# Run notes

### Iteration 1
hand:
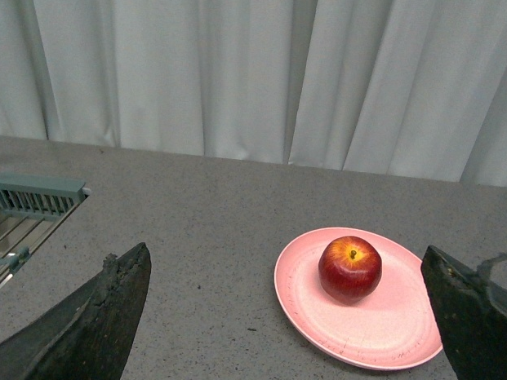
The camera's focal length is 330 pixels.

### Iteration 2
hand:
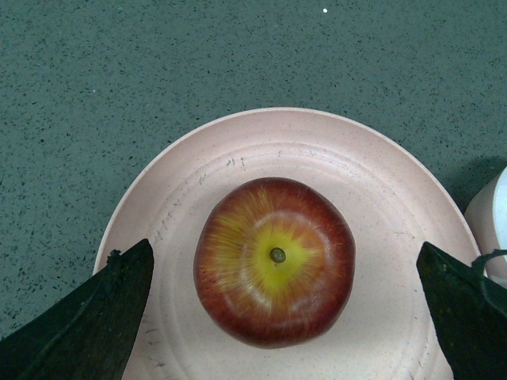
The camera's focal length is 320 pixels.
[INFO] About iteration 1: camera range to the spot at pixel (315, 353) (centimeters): 37.0

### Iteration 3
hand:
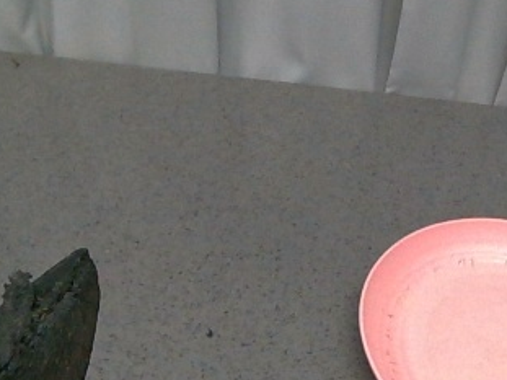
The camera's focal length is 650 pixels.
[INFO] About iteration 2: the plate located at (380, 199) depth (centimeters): 21.8
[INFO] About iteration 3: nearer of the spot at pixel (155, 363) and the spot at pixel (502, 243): spot at pixel (155, 363)
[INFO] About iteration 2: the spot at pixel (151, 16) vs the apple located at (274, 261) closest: apple located at (274, 261)
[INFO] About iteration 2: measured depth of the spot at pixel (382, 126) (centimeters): 25.3
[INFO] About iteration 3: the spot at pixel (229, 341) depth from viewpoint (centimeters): 45.3
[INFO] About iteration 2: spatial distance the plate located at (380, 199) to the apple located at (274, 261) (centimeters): 11.9
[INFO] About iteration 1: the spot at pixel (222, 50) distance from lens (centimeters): 65.7
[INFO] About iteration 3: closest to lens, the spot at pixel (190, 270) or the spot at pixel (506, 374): spot at pixel (506, 374)
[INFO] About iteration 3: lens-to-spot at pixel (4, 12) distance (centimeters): 79.9
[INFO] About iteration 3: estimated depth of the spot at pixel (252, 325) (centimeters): 46.5
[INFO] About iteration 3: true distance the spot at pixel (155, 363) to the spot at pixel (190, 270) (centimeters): 9.0
